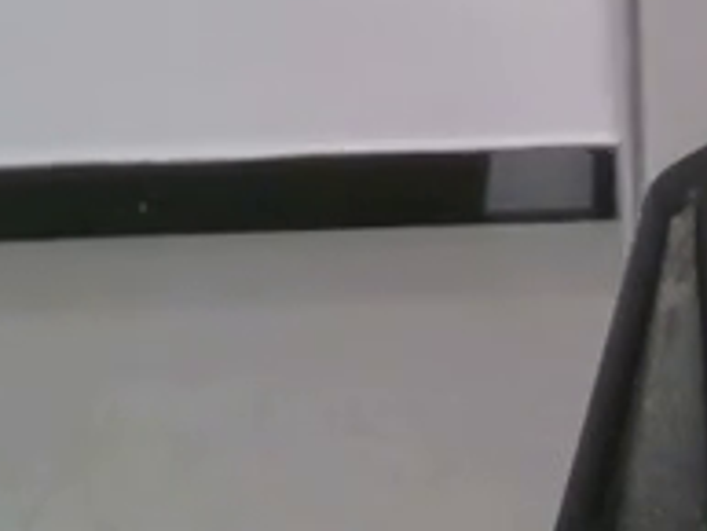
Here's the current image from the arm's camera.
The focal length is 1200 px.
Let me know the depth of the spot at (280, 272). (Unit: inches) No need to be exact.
35 inches.
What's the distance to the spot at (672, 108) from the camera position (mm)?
542 millimeters.
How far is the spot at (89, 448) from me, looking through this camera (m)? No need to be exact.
0.81 meters.
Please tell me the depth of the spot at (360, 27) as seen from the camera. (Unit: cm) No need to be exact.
81 centimeters.
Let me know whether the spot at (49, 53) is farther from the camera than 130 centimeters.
No.
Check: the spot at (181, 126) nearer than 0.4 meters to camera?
No.
